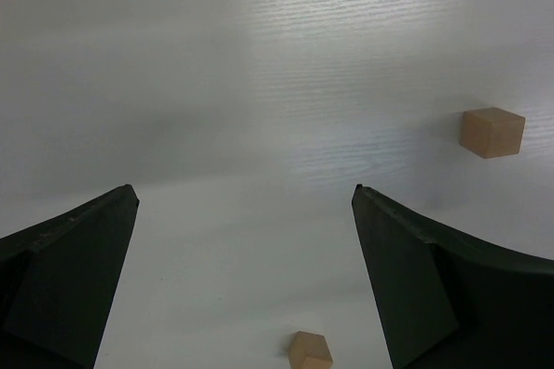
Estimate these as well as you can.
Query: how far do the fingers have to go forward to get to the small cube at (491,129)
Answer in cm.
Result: Around 10 centimetres.
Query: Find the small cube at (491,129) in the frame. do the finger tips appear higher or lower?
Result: Lower.
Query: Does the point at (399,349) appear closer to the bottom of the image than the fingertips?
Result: Yes.
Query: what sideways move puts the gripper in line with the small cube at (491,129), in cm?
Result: Right by 18 centimetres.
